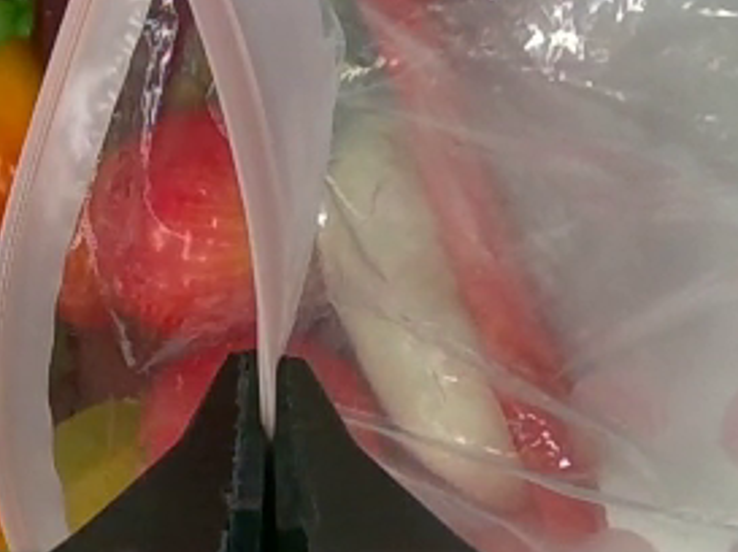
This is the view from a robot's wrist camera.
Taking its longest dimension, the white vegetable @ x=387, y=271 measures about 0.113 meters.
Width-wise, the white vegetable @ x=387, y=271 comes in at 0.035 meters.
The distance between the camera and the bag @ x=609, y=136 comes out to 0.324 meters.
